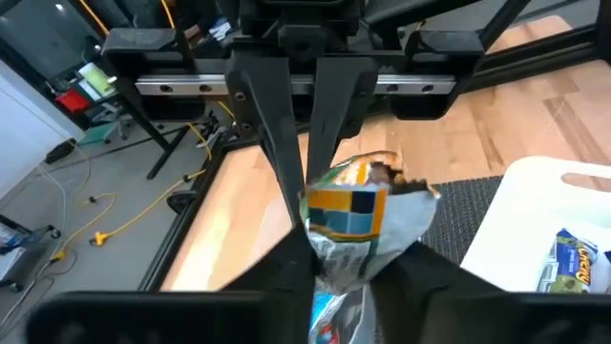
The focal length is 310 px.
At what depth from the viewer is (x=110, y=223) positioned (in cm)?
287.1

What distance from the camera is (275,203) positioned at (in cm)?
55.6

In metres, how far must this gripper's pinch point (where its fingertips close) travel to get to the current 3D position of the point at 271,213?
0.438

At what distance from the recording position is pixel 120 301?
3.4cm

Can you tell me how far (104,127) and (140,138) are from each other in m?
1.322

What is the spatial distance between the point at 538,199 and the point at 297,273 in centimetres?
34.8

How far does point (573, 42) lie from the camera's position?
502 millimetres

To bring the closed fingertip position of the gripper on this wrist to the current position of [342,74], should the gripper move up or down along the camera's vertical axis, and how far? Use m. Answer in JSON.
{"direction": "up", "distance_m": 0.067}

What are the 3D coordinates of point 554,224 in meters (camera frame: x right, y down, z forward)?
(0.251, 0.051, 0.312)

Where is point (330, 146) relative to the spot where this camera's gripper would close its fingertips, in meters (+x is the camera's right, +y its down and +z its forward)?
(0.000, -0.032, 0.034)

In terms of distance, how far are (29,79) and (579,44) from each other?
238.30 inches

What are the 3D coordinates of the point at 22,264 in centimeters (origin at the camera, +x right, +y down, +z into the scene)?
(-260.2, 81.7, 278.6)

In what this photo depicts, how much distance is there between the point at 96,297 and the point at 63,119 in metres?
6.241

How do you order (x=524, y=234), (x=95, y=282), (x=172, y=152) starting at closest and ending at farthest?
(x=524, y=234) < (x=95, y=282) < (x=172, y=152)

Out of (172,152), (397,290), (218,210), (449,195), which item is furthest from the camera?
(172,152)

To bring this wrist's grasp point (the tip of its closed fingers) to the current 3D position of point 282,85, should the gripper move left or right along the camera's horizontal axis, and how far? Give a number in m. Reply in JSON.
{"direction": "left", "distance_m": 0.023}

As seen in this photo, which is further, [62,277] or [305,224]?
[62,277]

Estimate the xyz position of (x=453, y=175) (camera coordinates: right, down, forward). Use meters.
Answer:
(0.208, 0.001, 0.438)

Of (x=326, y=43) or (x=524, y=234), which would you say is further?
(x=524, y=234)

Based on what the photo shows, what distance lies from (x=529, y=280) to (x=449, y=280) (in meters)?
0.322

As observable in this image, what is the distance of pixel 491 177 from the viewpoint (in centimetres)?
41.0

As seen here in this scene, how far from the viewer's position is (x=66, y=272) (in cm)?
257.7

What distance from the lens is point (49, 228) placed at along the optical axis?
10.290 feet

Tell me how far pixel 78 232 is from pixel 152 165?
93.4 cm

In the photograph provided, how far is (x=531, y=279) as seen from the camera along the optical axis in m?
0.304

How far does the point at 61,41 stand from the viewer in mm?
3730

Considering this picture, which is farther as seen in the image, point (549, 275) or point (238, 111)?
point (549, 275)
